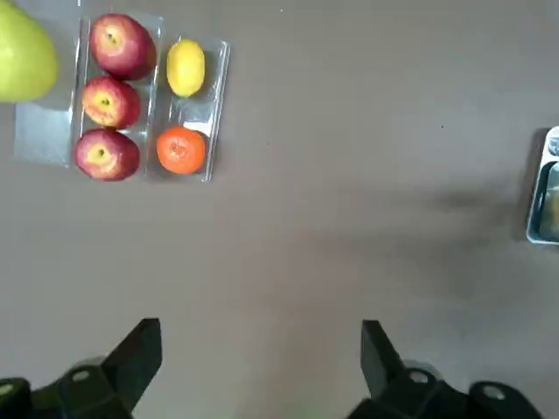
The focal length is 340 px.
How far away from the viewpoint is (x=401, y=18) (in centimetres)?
56.6

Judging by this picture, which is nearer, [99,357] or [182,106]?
[182,106]

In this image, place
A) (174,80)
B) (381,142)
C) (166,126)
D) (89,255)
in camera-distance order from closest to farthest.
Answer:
(174,80) < (166,126) < (381,142) < (89,255)

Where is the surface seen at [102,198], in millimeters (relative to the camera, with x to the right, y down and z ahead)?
(-324, -19, 622)

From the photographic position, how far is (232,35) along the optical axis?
0.573m

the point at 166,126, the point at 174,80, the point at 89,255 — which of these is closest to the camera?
the point at 174,80

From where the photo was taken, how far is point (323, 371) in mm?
673

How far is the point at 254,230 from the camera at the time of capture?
628mm

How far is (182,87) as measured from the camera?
518 mm

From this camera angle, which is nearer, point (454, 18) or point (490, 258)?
point (454, 18)

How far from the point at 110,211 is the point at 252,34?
1.319ft

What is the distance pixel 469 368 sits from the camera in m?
0.668

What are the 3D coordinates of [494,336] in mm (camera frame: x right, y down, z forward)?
(421, 250, 656)

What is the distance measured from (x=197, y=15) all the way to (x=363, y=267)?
0.527m

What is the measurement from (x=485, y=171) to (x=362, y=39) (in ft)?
1.046

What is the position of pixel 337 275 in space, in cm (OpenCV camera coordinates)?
(11.0, 12.4, 64.0)

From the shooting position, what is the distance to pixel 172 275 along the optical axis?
645 mm

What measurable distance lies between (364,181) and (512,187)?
0.270m

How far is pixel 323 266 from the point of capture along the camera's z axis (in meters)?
0.638

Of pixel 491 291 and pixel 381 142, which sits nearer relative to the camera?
pixel 381 142

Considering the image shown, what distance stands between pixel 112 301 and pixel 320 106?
535mm

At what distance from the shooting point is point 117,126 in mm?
473

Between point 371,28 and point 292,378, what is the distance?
663mm
